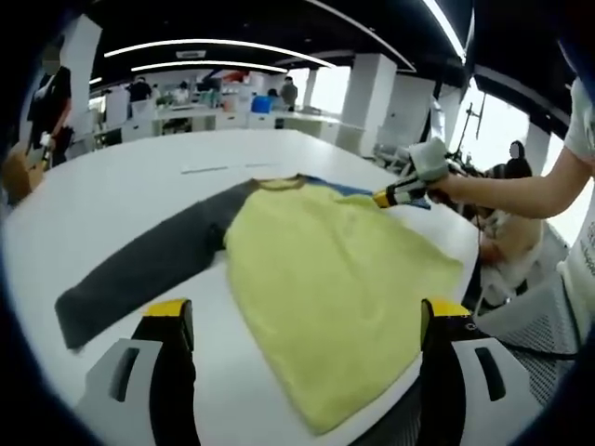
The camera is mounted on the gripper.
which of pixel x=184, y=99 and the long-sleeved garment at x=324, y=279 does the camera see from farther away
Pixel x=184, y=99.

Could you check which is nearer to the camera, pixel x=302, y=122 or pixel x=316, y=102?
Pixel x=302, y=122.

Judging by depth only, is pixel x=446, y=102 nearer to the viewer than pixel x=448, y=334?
No.

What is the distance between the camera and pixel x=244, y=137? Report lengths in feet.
2.7 feet.

